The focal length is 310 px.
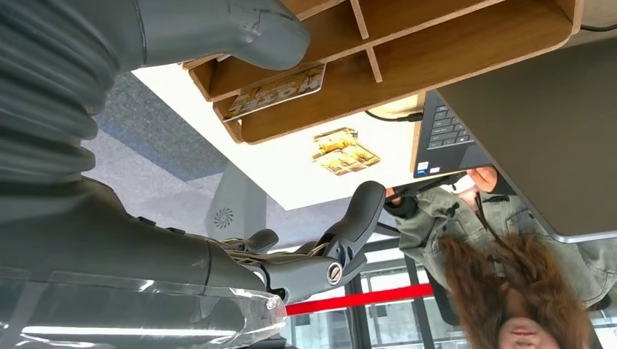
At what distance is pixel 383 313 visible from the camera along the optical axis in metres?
3.212

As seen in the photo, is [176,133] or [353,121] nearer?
[353,121]

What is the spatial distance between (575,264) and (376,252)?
2.940 m

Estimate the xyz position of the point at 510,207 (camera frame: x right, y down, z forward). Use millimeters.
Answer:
(502, 72, 771)

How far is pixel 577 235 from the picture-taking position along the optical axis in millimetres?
156

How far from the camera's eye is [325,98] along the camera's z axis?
0.199 meters

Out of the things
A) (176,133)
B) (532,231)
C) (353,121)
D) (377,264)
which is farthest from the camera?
(377,264)

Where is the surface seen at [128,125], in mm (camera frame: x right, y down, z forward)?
(-862, -256, 1496)

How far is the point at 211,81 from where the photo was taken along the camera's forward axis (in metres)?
0.199

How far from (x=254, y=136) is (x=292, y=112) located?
3.0cm

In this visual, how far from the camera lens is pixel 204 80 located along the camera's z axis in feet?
0.634

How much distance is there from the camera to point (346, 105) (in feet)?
0.626

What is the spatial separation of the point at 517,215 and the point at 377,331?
2.830 m

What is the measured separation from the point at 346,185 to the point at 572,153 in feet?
1.346

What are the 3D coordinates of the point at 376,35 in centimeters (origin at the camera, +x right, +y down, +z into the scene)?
(3.6, -7.6, 16.5)

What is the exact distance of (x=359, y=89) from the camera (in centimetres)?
19.2

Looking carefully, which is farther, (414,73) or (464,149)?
(464,149)

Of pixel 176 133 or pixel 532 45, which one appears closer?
pixel 532 45

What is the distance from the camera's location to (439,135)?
450 millimetres

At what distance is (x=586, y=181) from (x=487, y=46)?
0.096m

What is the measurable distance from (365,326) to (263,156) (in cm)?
322.3

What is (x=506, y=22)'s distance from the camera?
17.4cm

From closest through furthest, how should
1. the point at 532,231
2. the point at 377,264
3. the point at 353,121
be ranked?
the point at 353,121
the point at 532,231
the point at 377,264
